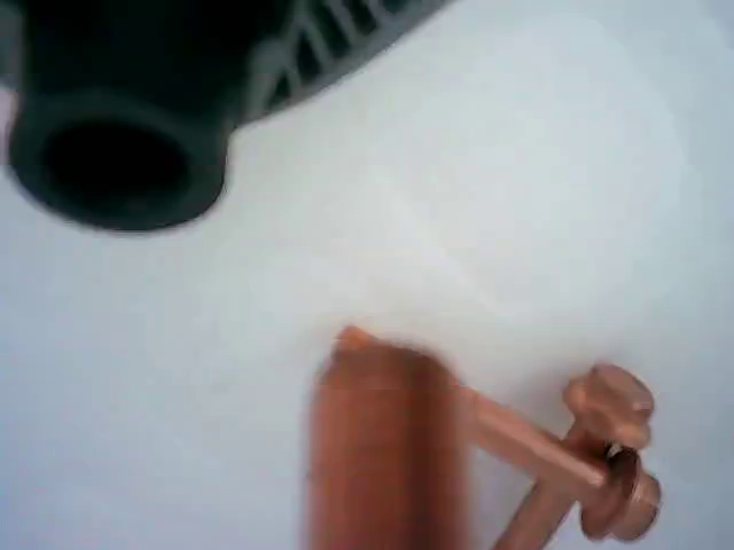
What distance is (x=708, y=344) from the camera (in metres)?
0.194

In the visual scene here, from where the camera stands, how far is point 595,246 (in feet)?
0.907

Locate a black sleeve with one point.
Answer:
[116, 154]

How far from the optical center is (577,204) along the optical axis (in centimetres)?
27.2

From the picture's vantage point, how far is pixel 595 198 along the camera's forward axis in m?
0.272
